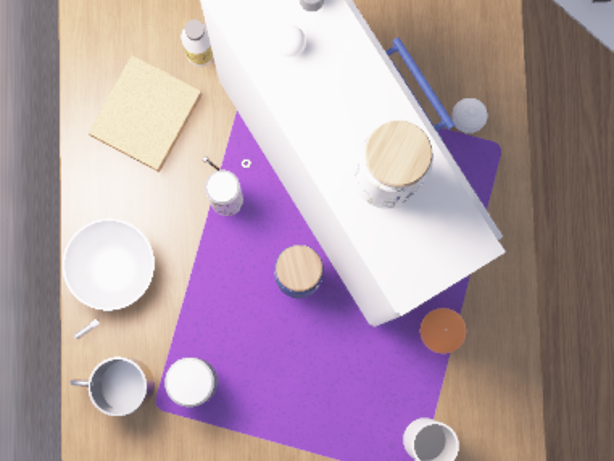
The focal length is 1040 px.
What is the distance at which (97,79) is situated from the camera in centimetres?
172.7

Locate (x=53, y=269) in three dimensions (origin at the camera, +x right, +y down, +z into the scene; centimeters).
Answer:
(-48.9, 7.6, 198.9)

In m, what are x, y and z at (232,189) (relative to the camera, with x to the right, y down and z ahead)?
(-0.112, -0.062, 1.573)

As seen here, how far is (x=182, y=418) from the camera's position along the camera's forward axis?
165.9cm

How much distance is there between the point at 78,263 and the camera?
1666mm

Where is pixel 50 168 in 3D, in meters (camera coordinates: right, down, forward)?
(-0.494, -0.120, 1.990)

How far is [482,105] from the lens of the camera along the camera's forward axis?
168.7 cm

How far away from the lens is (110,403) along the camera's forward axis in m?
1.656

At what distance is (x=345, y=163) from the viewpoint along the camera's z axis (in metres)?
1.309

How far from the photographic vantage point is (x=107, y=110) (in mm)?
1693

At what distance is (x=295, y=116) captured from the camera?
1315mm

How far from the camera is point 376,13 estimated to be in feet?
5.746

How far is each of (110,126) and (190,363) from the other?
16.46 inches
